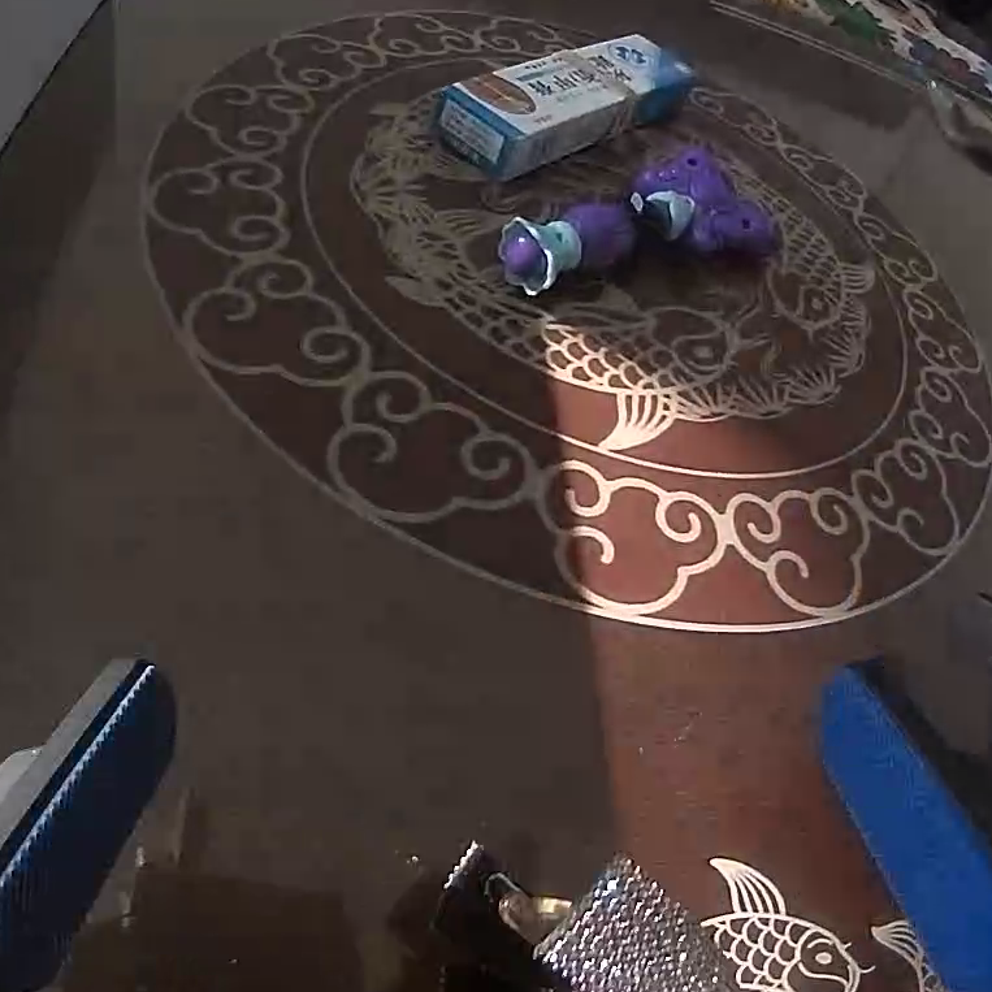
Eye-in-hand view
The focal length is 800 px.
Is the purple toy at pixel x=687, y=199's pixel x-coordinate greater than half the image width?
Yes
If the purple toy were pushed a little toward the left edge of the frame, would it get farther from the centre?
No
